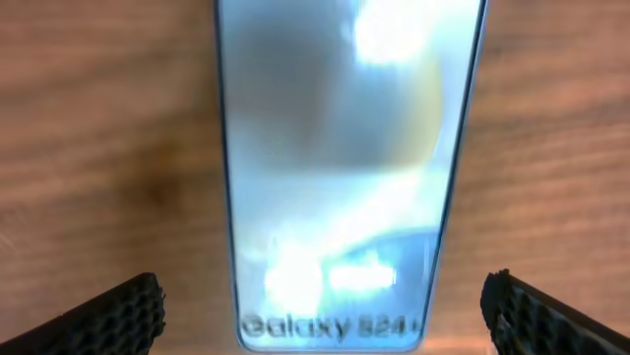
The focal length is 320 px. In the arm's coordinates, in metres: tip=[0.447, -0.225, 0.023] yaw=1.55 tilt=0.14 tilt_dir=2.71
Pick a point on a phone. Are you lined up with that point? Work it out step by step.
Phone: pixel (340, 251)
Where the gripper would land: (310, 261)
Error right in the image ≈ 0.010 m
Error up in the image ≈ 0.004 m
Image right, in the arm's axes = (cos(yaw), sin(yaw)) = (cos(1.55), sin(1.55)) = (0.021, 1.000)
Image up, in the arm's axes = (-sin(yaw), cos(yaw)) = (-1.000, 0.021)
Move = error right × image right + error up × image up = 0.010 × (0.021, 1.000) + 0.004 × (-1.000, 0.021) = (-0.004, 0.010) m
Target = tip + move = (0.447, -0.225) + (-0.004, 0.010) = (0.443, -0.215) m
Distance to move = √((-0.004)² + 0.010²) = 0.011 m
Lined up (within 0.02 m)? 0.011 < 0.02, so yes
